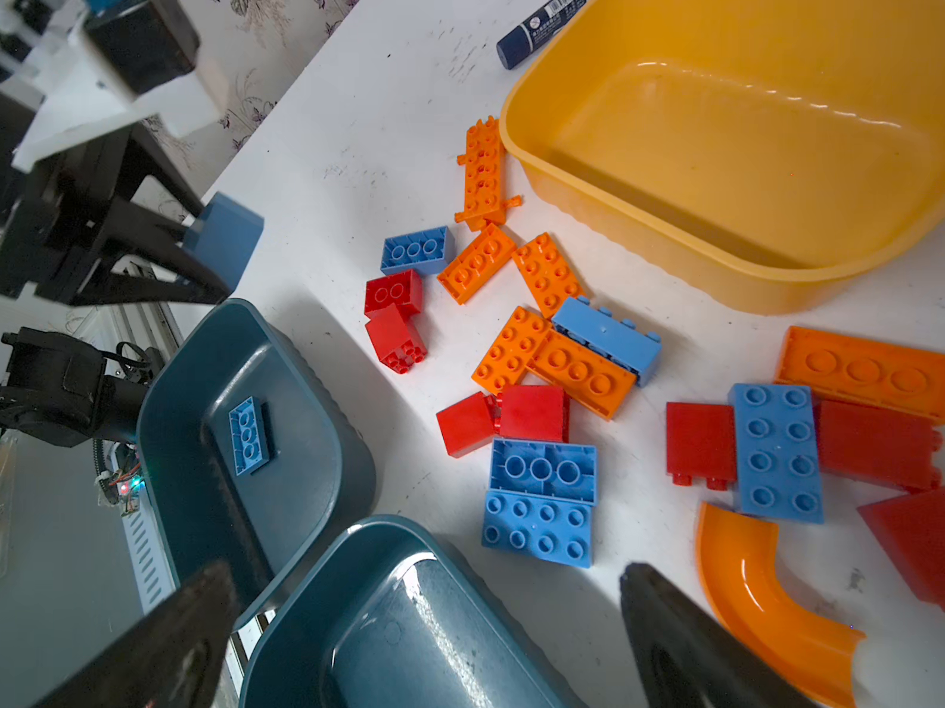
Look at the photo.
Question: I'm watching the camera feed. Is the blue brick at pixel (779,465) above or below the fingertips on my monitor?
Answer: Above

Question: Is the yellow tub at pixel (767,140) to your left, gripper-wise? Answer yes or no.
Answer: No

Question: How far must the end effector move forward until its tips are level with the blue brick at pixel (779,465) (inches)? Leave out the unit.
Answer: 3.6

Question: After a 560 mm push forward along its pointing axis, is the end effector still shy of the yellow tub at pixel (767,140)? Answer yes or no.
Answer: No

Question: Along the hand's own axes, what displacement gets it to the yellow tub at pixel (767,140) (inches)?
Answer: 9.2 to the right, 3.4 up, 9.3 forward

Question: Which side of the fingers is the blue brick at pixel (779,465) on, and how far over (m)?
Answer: 0.180 to the right

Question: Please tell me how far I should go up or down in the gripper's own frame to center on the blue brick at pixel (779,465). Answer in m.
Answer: 0.050 down

